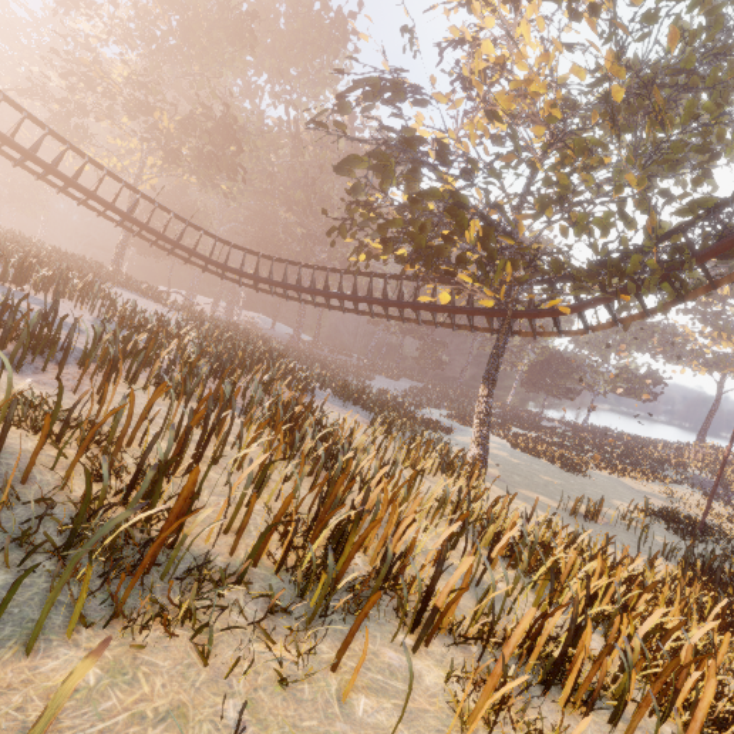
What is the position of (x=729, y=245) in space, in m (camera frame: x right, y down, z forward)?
(10.47, -3.46, 14.14)

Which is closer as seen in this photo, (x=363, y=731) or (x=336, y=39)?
(x=363, y=731)

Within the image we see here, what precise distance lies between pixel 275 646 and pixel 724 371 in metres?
82.0

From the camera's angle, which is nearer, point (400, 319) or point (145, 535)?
point (145, 535)

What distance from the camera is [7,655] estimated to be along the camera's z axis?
2.51 m

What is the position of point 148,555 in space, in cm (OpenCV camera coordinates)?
(-160, 138, 315)

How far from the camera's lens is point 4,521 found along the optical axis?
3.60 metres

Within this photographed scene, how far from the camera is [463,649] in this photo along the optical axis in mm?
5192

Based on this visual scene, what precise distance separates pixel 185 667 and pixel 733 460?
64029 millimetres

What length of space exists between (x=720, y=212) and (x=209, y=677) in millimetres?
16781

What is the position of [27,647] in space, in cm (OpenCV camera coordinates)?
(-209, 173, 257)

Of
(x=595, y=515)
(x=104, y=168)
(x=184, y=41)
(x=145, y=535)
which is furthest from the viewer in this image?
(x=184, y=41)

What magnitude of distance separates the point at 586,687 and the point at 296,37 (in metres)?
64.0

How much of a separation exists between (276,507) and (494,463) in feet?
70.4

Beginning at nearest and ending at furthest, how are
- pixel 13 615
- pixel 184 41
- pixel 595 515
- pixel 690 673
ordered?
pixel 13 615 → pixel 690 673 → pixel 595 515 → pixel 184 41

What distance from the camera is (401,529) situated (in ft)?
19.6

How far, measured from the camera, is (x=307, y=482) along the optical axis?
28.2 feet

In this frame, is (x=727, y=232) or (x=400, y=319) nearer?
(x=727, y=232)

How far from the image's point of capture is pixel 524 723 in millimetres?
4208

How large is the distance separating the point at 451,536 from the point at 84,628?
5.42m

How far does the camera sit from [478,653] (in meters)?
5.26

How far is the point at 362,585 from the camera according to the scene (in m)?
5.07

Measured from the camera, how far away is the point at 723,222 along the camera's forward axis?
14.1 meters
